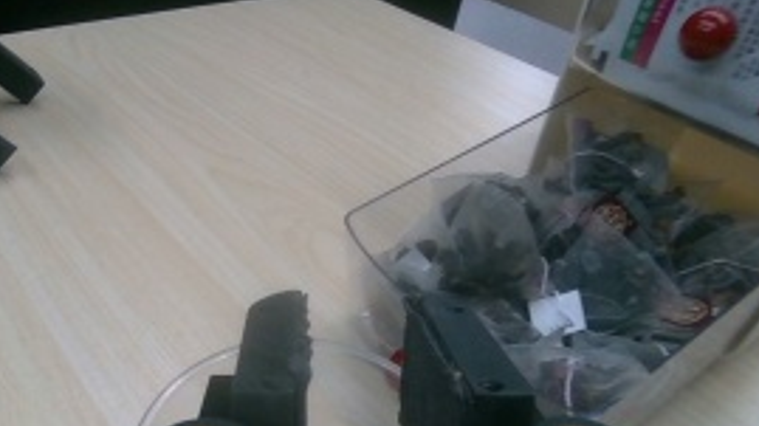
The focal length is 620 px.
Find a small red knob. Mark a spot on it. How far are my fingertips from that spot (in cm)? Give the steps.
Where the fingertips would meet: at (346, 334), depth: about 11.2 cm
Small red knob: at (709, 26), depth: about 20.4 cm
Ahead = object depth - fingertip depth = 20.4 - 11.2 = 9.2 cm
Right of the fingertips: about 12.9 cm
Down from the fingertips: about -9.8 cm
Straight-line distance = sqrt(ahead^2 + right^2 + down^2) = sqrt(9.2^2 + 12.9^2 + (-9.8)^2) = 18.6 cm
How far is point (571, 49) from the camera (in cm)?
26.9
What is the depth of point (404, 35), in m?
0.590
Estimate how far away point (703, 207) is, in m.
0.263
